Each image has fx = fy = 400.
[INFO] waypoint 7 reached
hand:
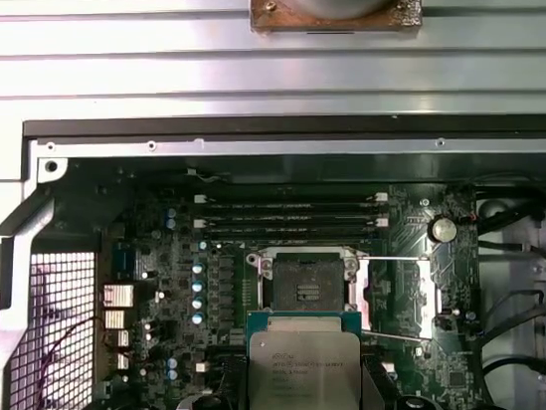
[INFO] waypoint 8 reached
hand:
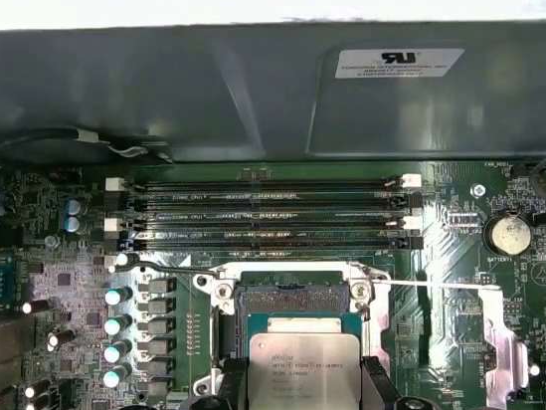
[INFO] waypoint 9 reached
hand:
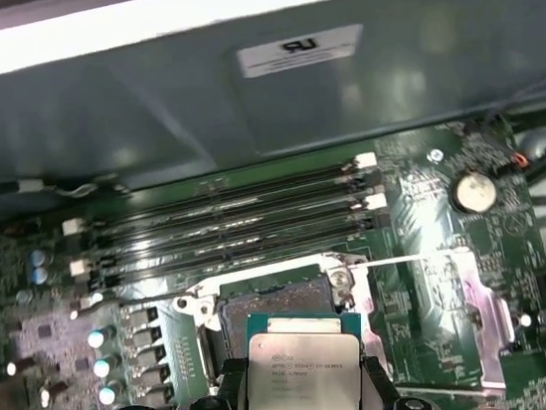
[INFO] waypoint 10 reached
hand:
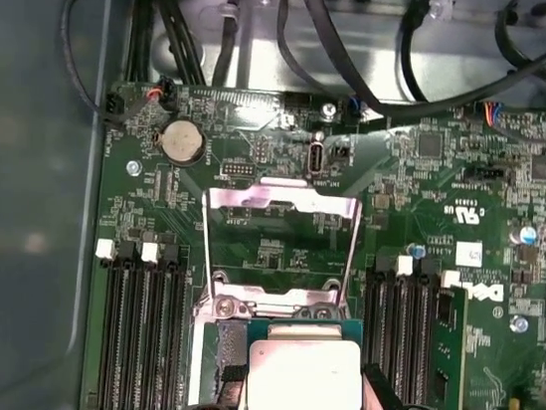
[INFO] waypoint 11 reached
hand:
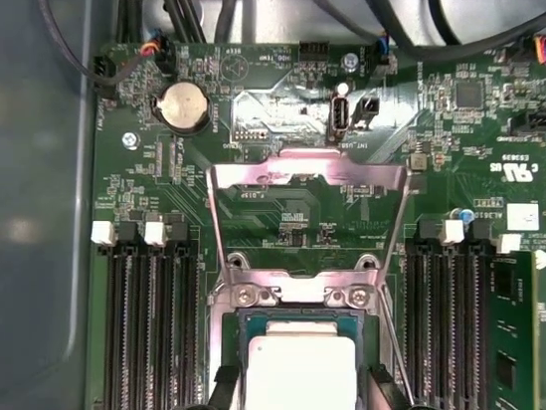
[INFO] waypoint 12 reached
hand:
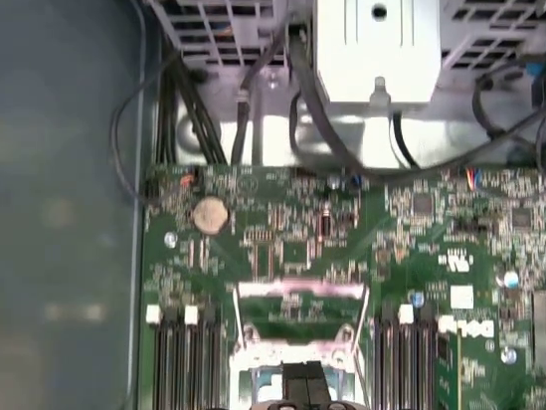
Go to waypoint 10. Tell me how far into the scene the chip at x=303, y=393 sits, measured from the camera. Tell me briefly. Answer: 5.7 inches from the camera.
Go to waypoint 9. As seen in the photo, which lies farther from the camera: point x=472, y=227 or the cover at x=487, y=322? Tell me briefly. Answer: Point x=472, y=227 is deeper.
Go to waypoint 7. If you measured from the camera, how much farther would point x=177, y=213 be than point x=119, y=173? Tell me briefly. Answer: I'd say 2.5 inches.
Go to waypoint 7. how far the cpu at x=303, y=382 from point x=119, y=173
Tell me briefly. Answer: Roughly 7.6 inches.
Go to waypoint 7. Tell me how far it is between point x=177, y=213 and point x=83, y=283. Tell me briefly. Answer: About 3.6 inches, straight-line.
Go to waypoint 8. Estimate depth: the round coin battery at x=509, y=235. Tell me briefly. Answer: Roughly 7.8 inches.
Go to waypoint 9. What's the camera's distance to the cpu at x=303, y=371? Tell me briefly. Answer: Depth: 5.8 inches.
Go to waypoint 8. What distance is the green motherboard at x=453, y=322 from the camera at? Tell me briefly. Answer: The camera is 7.9 inches from the green motherboard at x=453, y=322.
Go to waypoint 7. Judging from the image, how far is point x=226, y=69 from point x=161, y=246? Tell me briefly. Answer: approx 6.7 inches
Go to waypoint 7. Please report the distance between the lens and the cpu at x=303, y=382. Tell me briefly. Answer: About 5.9 inches from the camera.
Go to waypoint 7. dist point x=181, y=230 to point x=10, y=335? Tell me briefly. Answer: ~6.2 inches
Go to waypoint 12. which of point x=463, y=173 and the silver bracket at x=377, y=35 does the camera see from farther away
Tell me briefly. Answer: That would be point x=463, y=173.
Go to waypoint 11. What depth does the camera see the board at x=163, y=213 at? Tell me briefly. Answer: Its depth is about 6.7 inches.
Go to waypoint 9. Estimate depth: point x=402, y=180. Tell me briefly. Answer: I'd estimate 8.1 inches.
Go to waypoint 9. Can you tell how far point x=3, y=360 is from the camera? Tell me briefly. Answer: Estimated at 8.1 inches.
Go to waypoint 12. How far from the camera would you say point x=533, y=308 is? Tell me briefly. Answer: The camera is 8.6 inches from point x=533, y=308.
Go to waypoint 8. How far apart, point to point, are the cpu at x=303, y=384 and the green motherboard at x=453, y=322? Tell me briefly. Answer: About 3.9 inches apart.
